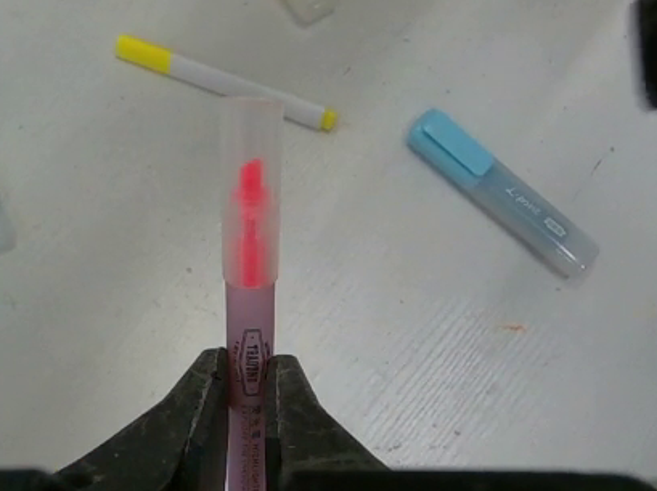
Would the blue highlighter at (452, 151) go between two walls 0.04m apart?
yes
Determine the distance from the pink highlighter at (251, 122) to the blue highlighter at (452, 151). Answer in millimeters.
228mm
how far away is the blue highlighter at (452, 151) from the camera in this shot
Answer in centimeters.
33.0cm
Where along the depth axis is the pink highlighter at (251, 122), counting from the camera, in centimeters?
12.8cm
